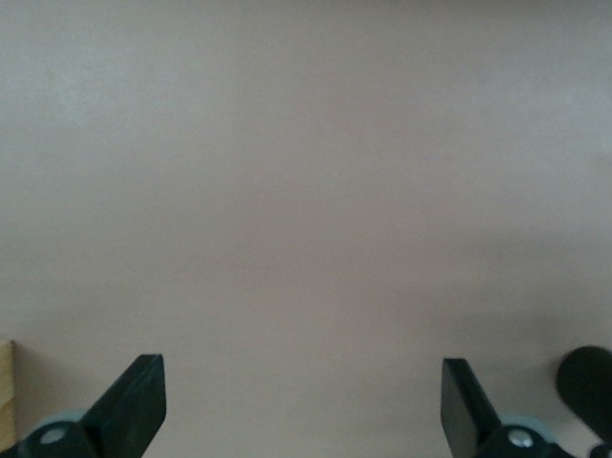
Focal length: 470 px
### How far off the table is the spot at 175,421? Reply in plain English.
It's 0.0 cm up.

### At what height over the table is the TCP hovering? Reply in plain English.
The drop is 42.2 cm.

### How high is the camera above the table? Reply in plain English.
The camera is at 57.9 cm.

